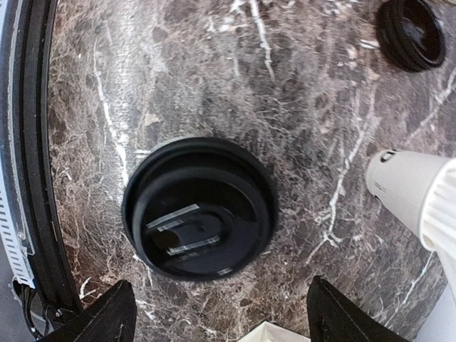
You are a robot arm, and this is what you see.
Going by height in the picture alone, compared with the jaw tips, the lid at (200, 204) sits higher.
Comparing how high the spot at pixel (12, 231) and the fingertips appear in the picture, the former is higher.
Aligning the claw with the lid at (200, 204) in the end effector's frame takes 0.011 metres left and 0.022 metres up.
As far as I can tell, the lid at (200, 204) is 0.117 metres from the camera.
